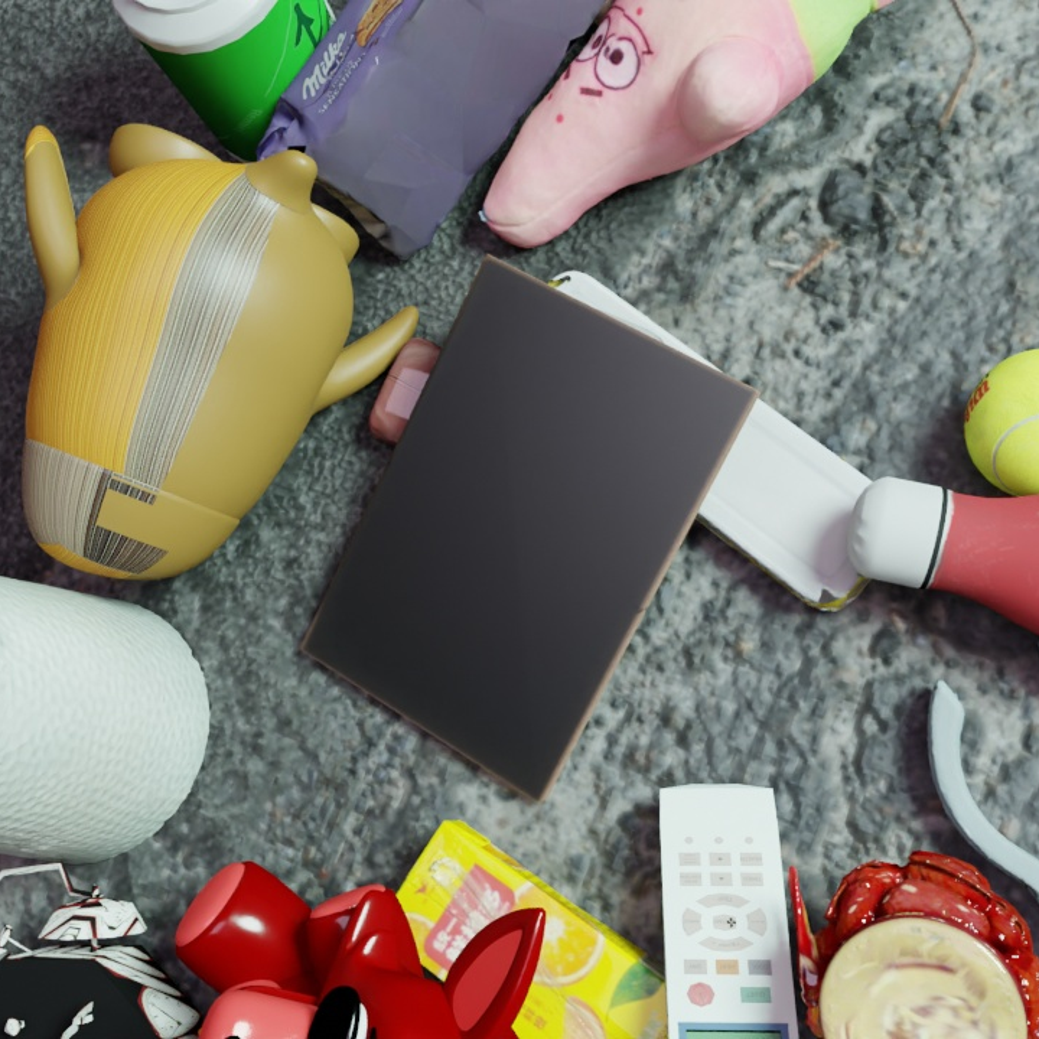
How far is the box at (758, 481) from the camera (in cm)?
62.0
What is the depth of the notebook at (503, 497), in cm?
60.5
